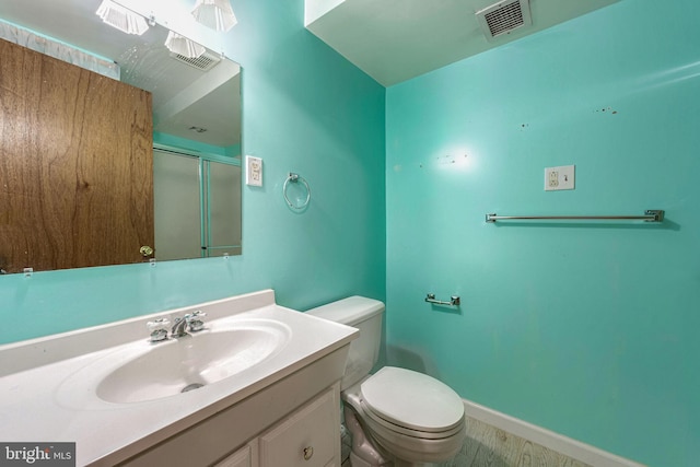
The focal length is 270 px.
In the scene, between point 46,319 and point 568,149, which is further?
point 568,149

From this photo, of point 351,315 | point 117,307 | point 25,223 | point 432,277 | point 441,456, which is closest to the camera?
point 25,223

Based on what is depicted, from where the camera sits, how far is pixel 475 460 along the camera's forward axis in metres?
1.34

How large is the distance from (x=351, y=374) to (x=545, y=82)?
5.86 ft

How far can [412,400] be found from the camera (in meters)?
1.11

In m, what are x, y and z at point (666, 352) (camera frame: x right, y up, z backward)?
(1.37, -0.52, -1.16)

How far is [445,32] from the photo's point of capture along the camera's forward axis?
1389 millimetres

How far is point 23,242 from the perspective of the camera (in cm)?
67

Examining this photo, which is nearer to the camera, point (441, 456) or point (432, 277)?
point (441, 456)

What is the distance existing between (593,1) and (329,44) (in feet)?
4.08

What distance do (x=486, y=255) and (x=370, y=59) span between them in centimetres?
137

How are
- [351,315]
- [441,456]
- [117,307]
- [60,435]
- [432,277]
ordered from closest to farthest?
[60,435]
[117,307]
[441,456]
[351,315]
[432,277]

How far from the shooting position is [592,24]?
1.28 meters

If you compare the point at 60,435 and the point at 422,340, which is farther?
the point at 422,340

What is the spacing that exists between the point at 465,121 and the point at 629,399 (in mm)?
1598

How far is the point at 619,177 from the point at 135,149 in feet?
6.43

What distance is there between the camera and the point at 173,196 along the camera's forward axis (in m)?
0.94

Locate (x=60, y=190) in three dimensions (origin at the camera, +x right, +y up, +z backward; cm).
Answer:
(-77, 11, -71)

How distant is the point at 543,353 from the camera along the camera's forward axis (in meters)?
1.42

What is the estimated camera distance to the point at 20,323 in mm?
667

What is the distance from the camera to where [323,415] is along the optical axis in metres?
0.80

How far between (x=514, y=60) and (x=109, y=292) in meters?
2.08

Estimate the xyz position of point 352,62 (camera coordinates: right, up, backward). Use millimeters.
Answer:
(17, 1056, -1655)
